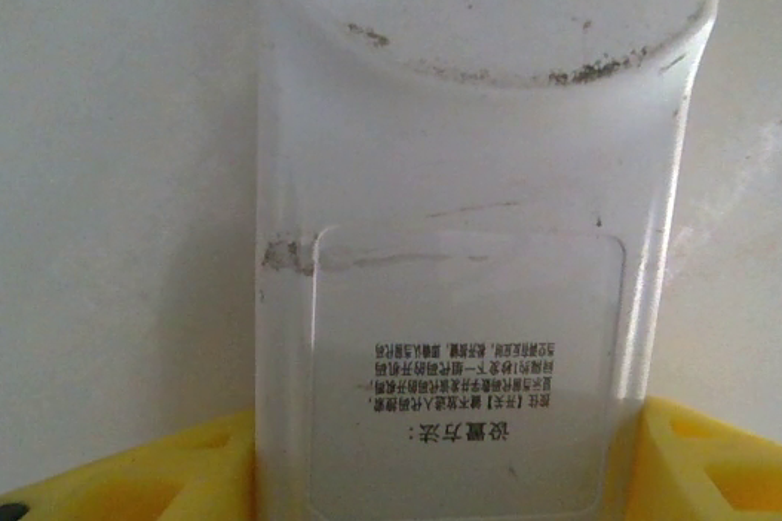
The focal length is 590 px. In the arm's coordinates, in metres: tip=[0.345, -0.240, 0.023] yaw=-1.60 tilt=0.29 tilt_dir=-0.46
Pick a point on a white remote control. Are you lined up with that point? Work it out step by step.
White remote control: pixel (466, 162)
Going straight down, the gripper lands at: (446, 437)
Offset right in the image ≈ 0.001 m
Offset up in the image ≈ 0.046 m
Image right, in the arm's axes = (cos(yaw), sin(yaw)) = (cos(-1.60), sin(-1.60)) = (-0.029, -1.000)
Image up, in the arm's axes = (-sin(yaw), cos(yaw)) = (1.000, -0.029)
Move = offset right * image right + offset up * image up = 0.001 * (-0.029, -1.000) + 0.046 * (1.000, -0.029) = (0.046, -0.002) m
New position = tip + move = (0.345, -0.240) + (0.046, -0.002) = (0.391, -0.242) m
Length of the move = sqrt(0.046^2 + (-0.002)^2) = 0.046 m
Lined up (within 0.02 m)? 0.046 >= 0.02, so no
